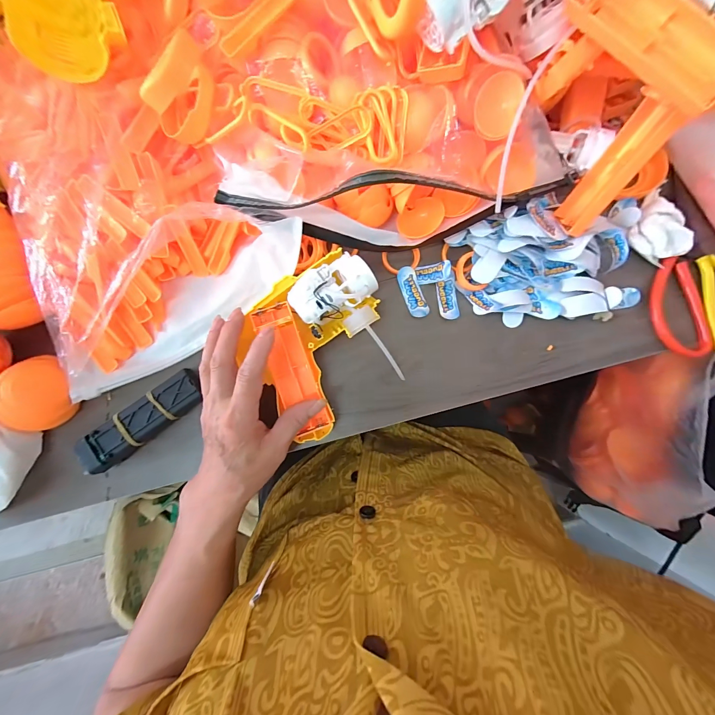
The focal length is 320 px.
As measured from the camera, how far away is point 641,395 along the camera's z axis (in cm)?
44.7

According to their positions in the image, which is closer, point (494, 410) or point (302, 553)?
point (302, 553)

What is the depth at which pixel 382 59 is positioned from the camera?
23.1 cm

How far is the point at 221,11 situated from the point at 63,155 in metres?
0.16

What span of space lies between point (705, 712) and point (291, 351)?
0.28m

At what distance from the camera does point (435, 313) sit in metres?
0.29

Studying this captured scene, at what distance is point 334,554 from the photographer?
22.3 centimetres

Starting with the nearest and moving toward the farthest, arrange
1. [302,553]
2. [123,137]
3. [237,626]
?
1. [237,626]
2. [302,553]
3. [123,137]

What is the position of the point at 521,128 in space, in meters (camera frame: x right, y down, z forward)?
(0.127, -0.179, 0.247)

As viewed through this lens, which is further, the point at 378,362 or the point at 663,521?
the point at 663,521

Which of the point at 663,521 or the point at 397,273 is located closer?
the point at 397,273

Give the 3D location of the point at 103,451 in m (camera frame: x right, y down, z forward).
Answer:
(-0.213, 0.079, 0.265)

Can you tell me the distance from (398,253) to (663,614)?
1.021 feet

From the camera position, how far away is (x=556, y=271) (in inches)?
11.37

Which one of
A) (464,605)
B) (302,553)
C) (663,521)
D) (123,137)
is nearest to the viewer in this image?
(464,605)

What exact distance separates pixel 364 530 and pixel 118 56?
0.42m

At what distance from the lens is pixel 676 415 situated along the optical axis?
411mm

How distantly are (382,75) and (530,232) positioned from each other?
0.17 m

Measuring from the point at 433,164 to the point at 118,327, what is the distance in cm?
30.3

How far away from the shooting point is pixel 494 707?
0.435 ft

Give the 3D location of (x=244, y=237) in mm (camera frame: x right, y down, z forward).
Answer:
(-103, -108, 286)

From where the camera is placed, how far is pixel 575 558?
0.24 metres

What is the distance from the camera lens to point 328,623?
175mm
